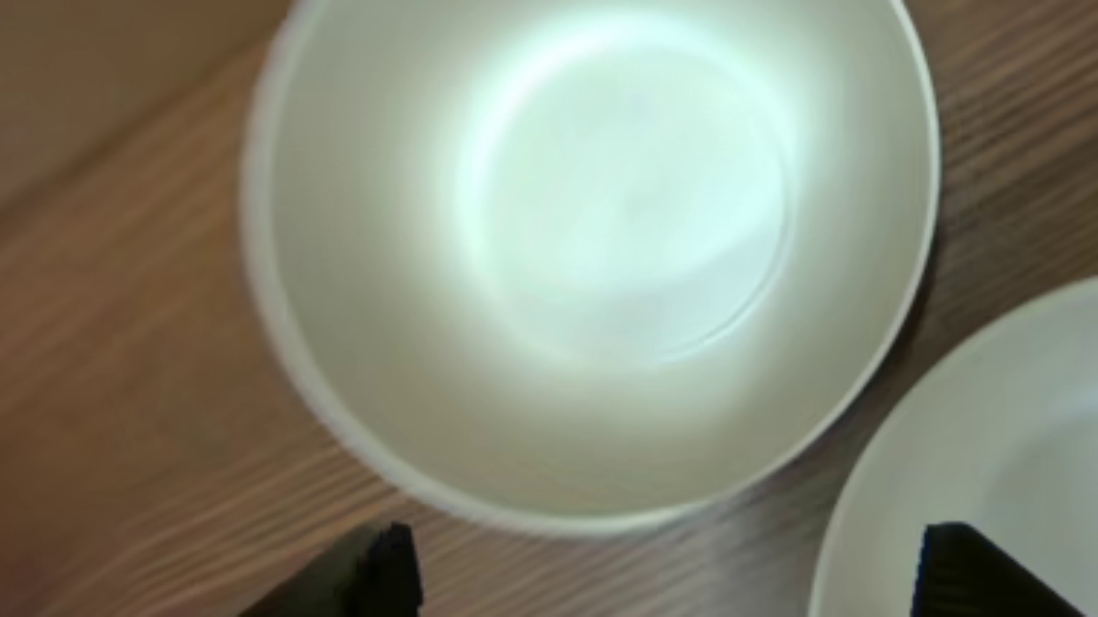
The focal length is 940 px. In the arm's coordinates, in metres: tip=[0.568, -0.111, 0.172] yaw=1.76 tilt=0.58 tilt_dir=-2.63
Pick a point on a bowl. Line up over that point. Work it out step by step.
Bowl: at (589, 192)
Where the gripper would land: (756, 455)
Gap right in the picture ≈ -0.057 m
Gap up in the picture ≈ 0.070 m
Picture right, in the arm's axes = (cos(yaw), sin(yaw)) = (cos(1.76), sin(1.76)) = (-0.188, 0.982)
Picture up, in the arm's axes = (-sin(yaw), cos(yaw)) = (-0.982, -0.188)
Move = gap right × picture right + gap up × picture up = -0.057 × (-0.188, 0.982) + 0.070 × (-0.982, -0.188) = (-0.058, -0.069) m
Goal = tip + move = (0.568, -0.111) + (-0.058, -0.069) = (0.510, -0.180) m
Distance to move = √((-0.058)² + (-0.069)²) = 0.090 m
Lined up before moving (within 0.02 m)? 0.090 ≥ 0.02, so no
